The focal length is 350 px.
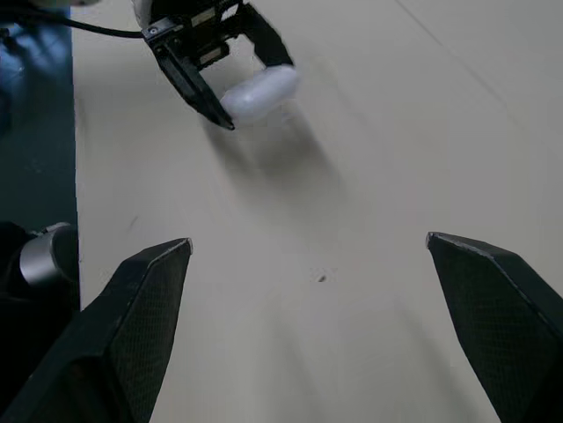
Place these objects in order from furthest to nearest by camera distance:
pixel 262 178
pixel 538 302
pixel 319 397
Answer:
pixel 262 178 > pixel 319 397 > pixel 538 302

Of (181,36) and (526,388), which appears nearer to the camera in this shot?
(526,388)

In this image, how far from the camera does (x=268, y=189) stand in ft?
0.950

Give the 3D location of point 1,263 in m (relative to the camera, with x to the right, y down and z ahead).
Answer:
(-0.289, 0.052, 0.349)

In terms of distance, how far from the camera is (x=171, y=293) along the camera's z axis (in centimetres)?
8.5

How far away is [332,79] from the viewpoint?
0.353m

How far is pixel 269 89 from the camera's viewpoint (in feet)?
0.751

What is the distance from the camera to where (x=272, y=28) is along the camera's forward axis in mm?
253

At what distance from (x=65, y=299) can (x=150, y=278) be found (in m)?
0.361

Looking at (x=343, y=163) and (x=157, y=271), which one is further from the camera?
(x=343, y=163)

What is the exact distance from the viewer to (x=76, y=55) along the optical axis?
1.329ft

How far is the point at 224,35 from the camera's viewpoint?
0.863 ft

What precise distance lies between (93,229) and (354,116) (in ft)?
0.838

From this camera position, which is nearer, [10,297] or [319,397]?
[319,397]

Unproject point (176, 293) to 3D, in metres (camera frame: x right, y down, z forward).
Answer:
(-0.028, 0.021, 0.090)

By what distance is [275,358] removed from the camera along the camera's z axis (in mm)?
216

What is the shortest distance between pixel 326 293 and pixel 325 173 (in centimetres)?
10.6

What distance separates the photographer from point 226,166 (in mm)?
306

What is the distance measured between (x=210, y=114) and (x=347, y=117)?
14.5cm

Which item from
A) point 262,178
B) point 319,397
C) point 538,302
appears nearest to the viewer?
point 538,302

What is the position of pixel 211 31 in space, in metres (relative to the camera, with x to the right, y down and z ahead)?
(-0.053, -0.135, 0.252)

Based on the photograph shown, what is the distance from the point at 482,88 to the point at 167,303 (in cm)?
36.9

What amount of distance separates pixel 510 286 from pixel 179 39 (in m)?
0.249
